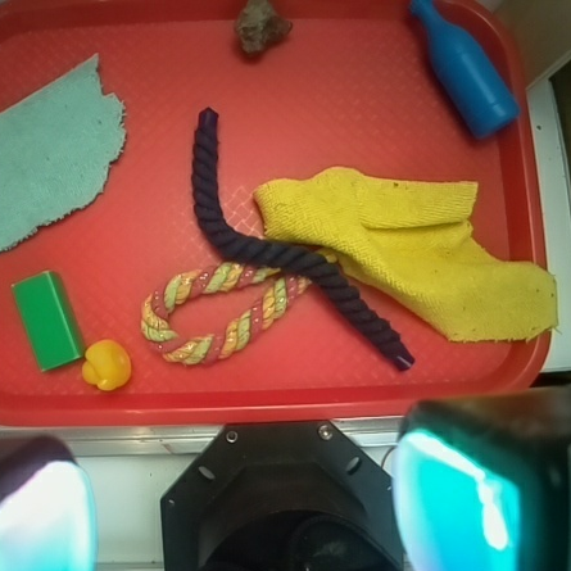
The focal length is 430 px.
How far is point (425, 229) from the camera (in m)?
0.30
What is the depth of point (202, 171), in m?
0.30
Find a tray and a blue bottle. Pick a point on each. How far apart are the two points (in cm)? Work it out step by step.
Tray: at (243, 393), depth ~ 29.8 cm
Blue bottle: at (466, 67), depth ~ 29.3 cm
Offset in the image plane ~ 28.6 cm
Depth offset = 29.8 - 29.3 = 0.5 cm
Total distance = sqrt(offset in the image plane**2 + depth offset**2) = sqrt(28.6**2 + 0.5**2) = 28.6 cm
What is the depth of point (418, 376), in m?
0.30
